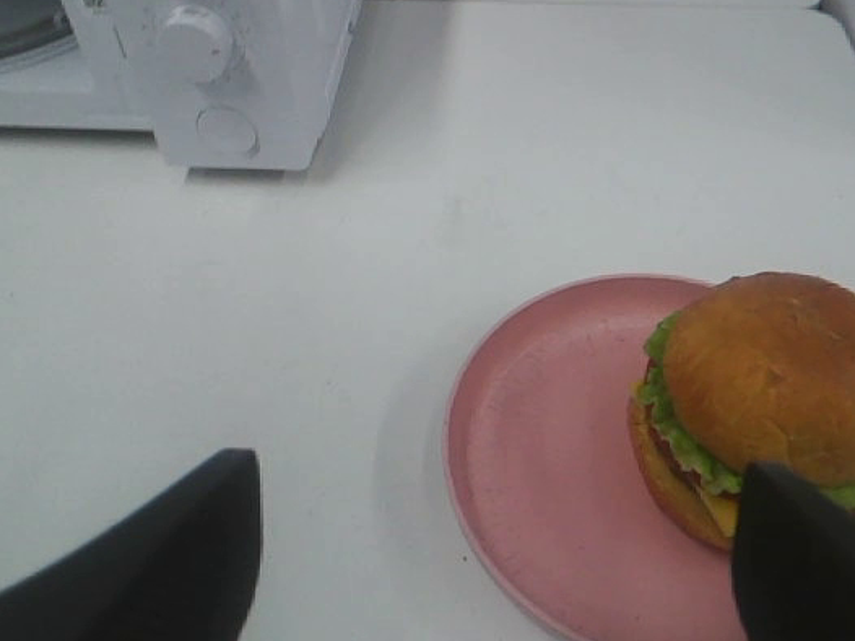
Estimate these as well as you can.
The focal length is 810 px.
Prompt: How far is the fingertip position from the pink plate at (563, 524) in m? Roughly is fine. Just the number.
Response: 0.26

Prompt: Estimate the left/right move needed to align the gripper with the burger. I need it in m. Roughly is fine. Just the number. Positive means left.
Response: -0.10

Prompt: How far does the hand need to go straight ahead to be even with the burger in m? Roughly is fine. Just the number.
Response: 0.17

